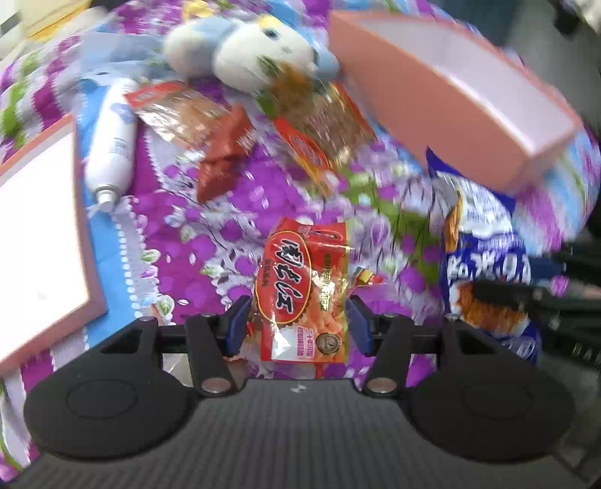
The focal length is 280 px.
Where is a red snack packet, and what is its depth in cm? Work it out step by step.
Location: (301, 279)
Edges: (255, 289), (345, 291)
Size in pixels = √((345 − 255)² + (291 − 289)²) = 90 px
Physical size ≈ 4.7 cm
Depth = focal length × physical size / size in pixels = 280 × 4.7 / 90 = 14.6 cm
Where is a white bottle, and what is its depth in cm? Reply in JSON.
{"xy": [109, 169], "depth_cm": 24.0}
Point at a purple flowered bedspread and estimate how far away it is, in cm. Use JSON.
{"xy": [195, 257], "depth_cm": 24.0}
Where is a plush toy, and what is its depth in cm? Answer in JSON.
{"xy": [224, 48], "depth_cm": 29.1}
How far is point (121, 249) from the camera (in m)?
0.241
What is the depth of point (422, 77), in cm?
24.5
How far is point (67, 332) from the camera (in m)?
0.180
